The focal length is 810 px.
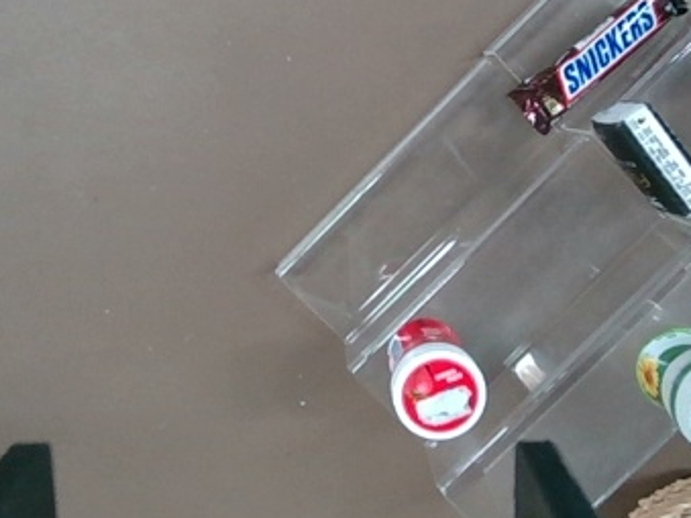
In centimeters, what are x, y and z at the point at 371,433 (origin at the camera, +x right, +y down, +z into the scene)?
(2.1, 13.6, 65.5)

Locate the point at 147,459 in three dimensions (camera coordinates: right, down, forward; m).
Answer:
(-0.155, 0.156, 0.656)

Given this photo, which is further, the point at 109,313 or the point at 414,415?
the point at 109,313

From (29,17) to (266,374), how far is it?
0.33 metres

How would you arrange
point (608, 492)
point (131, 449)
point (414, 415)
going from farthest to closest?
1. point (131, 449)
2. point (608, 492)
3. point (414, 415)

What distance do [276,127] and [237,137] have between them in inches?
1.20

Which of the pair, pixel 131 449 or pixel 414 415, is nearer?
pixel 414 415

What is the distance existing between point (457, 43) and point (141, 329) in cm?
32.9

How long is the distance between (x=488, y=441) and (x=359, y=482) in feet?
0.51

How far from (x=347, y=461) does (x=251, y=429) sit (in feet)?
0.26

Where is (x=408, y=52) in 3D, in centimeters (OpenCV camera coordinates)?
(4.8, -15.8, 60.5)

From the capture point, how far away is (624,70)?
58.0 centimetres

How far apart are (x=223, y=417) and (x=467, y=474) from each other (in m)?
0.21

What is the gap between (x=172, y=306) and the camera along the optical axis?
0.64m

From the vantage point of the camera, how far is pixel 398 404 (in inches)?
16.90

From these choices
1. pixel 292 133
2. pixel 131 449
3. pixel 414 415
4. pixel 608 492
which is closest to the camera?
pixel 414 415

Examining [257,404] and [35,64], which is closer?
[35,64]

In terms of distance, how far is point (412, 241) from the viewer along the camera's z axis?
63.1 cm

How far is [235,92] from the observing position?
606mm

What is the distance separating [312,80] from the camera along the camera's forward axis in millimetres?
606

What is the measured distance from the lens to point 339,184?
2.037 ft

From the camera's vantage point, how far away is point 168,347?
0.64 meters

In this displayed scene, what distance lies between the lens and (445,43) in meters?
0.60
